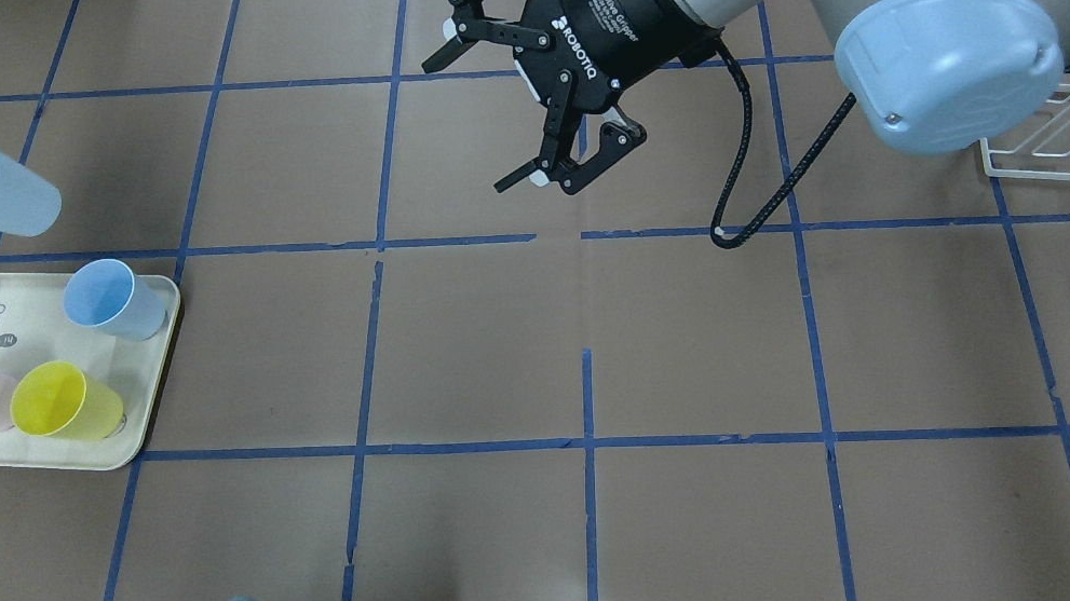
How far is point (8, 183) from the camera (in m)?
0.696
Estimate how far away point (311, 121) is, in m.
0.976
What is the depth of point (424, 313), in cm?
85.5
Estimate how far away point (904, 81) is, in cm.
29.4
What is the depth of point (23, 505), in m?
0.791
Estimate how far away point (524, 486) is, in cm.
76.9
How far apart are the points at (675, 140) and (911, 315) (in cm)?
33.7
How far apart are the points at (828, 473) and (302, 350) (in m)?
0.577
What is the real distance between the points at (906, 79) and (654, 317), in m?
0.561
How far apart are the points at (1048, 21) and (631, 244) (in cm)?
59.3
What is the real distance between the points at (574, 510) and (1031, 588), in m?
0.438
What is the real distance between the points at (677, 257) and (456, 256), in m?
0.256
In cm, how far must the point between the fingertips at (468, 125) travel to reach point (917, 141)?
29.0
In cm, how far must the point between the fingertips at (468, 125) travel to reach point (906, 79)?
29.5
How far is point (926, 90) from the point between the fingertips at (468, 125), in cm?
30.1
